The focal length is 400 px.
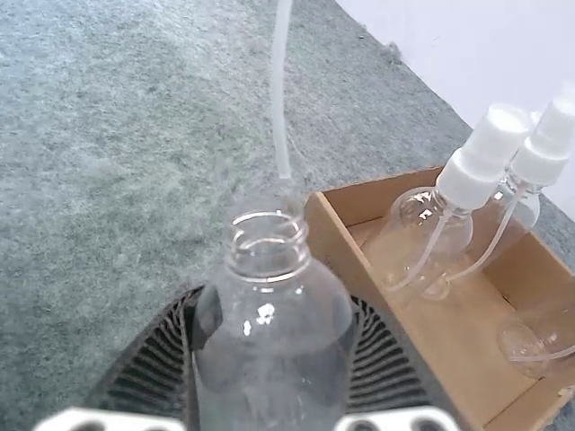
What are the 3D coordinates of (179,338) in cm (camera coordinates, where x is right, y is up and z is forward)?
(-2.9, -3.0, 10.2)

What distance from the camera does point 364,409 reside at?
8.5 centimetres

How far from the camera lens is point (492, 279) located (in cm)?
34.9

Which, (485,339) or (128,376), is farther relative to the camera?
(485,339)

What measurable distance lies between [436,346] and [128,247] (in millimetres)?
227

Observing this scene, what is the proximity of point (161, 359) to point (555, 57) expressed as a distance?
533 millimetres

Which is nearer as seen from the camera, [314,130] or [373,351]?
[373,351]

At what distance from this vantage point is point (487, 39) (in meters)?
0.510

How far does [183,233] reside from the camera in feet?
0.922

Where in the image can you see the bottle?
[270, 341]

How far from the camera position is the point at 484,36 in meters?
0.512

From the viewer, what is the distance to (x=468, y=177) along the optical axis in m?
0.187

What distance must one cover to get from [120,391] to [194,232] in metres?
0.207

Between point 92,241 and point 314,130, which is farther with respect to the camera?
point 314,130

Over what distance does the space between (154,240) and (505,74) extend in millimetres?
469

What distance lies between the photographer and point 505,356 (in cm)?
30.9

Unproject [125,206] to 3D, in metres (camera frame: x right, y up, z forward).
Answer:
(-0.117, 0.007, 0.278)

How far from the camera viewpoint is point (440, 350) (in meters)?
0.298
